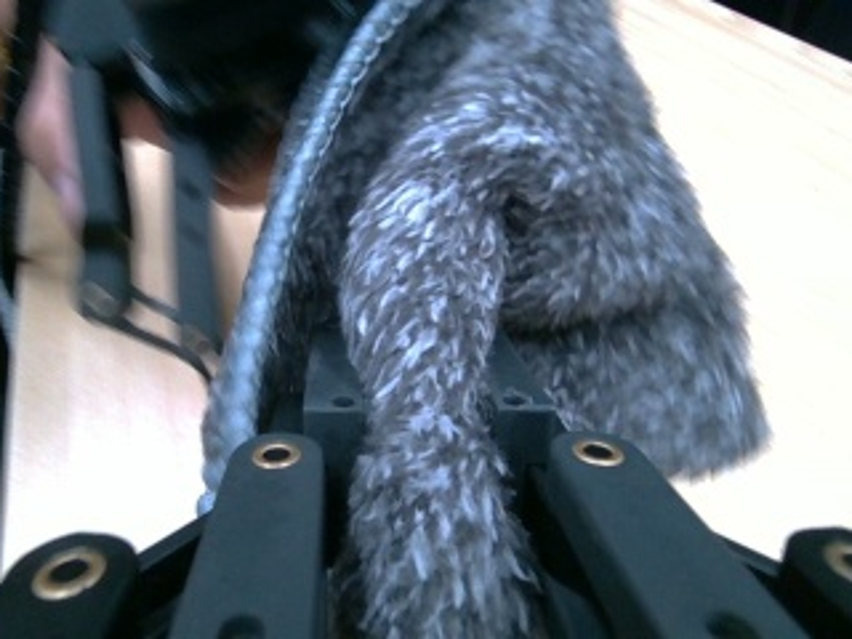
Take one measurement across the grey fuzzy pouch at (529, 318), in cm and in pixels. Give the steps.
Actual size: about 8.8 cm
Edges: (238, 318), (744, 318)
Size in pixels = 744 - 238 = 506 px
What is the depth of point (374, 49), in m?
0.090
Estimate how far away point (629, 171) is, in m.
0.090
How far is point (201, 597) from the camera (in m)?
0.050
